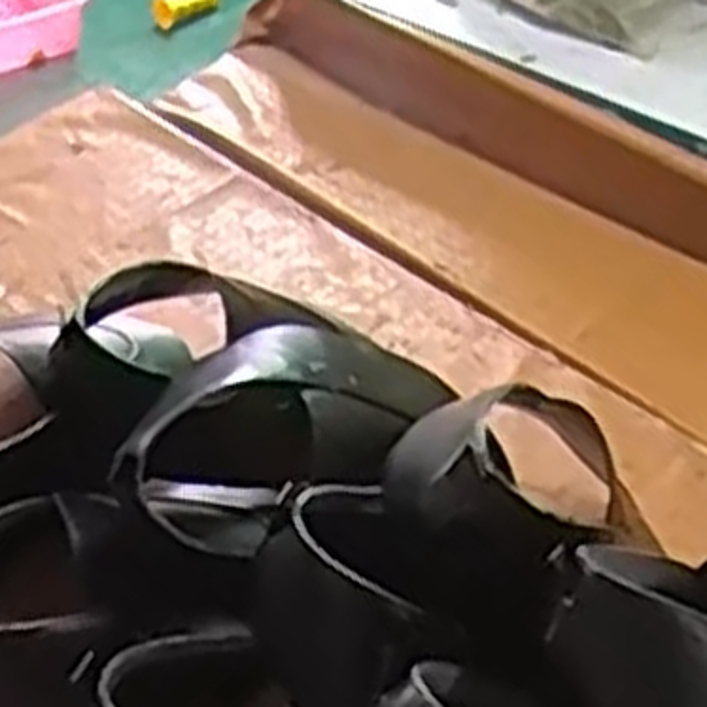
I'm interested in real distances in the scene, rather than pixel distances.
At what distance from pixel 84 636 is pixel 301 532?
14.7 cm

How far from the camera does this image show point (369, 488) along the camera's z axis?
2.334 ft

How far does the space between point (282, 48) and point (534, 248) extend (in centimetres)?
33.6

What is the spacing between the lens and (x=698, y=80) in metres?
1.108

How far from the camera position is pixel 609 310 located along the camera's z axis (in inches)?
40.38

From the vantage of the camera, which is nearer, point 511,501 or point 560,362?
point 511,501

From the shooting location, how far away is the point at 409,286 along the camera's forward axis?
3.381 feet

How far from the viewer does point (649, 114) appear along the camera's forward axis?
1.094 m

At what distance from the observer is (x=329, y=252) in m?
1.054

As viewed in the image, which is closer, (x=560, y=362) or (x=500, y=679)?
(x=500, y=679)

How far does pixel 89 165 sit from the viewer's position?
1136 mm

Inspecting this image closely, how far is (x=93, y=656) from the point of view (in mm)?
687

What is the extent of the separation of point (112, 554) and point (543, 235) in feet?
1.522

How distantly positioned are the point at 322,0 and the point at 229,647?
722mm

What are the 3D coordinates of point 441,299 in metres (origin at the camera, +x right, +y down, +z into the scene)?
(0.061, -0.038, 1.019)

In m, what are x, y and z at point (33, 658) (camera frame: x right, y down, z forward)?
(-0.166, 0.158, 0.718)

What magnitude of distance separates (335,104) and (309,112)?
0.024 metres

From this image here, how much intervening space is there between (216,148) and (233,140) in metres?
0.021

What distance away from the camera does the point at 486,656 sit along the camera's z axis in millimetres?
632

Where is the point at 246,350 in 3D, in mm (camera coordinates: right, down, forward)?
(-60, -1, 788)
